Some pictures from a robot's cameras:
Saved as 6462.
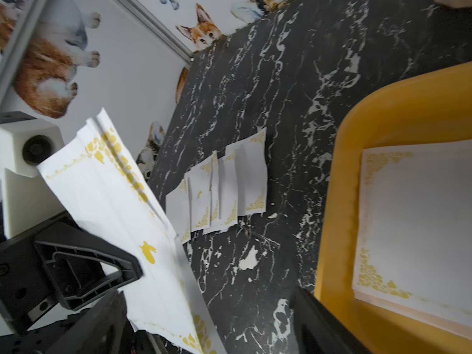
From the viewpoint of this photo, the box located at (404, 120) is 24.2 centimetres away.
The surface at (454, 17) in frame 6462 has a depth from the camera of 27.3 centimetres.
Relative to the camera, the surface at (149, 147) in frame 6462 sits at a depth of 71.9 centimetres.
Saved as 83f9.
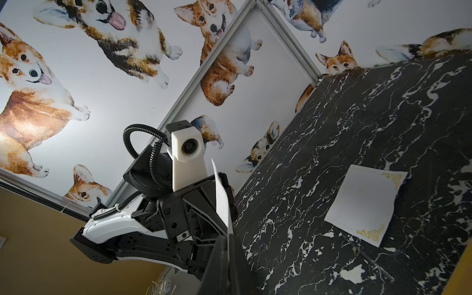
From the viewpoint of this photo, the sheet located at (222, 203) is 17.3 centimetres away.
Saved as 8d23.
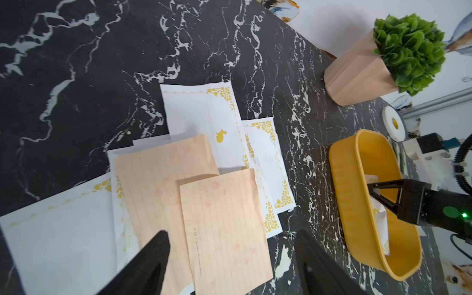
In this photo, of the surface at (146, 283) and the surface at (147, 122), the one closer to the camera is the surface at (146, 283).
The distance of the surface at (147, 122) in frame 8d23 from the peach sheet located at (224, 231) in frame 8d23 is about 15.6 centimetres.
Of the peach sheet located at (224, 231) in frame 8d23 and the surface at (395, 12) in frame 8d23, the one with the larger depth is the surface at (395, 12) in frame 8d23.
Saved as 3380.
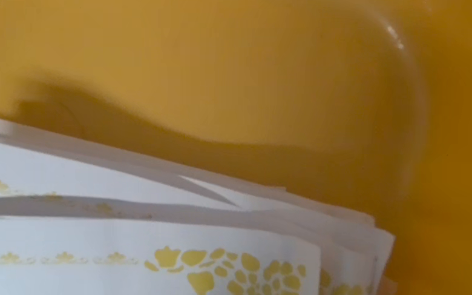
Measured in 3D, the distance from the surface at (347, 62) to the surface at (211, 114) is 3.7 centimetres.
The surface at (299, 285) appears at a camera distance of 8.8 centimetres.
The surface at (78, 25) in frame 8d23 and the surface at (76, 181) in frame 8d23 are 16.9 centimetres apart.
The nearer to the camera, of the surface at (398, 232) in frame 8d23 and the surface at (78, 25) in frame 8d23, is the surface at (78, 25) in frame 8d23.
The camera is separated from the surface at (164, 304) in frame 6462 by 12.5 centimetres.
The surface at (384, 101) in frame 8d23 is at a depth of 61.9 centimetres.
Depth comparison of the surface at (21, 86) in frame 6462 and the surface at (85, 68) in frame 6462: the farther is the surface at (85, 68) in frame 6462.
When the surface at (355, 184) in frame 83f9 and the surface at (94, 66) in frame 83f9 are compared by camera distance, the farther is the surface at (94, 66) in frame 83f9.
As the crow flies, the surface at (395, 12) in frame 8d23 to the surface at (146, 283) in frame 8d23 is 63.1 centimetres.
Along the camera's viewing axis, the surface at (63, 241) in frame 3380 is 9.3 centimetres out.
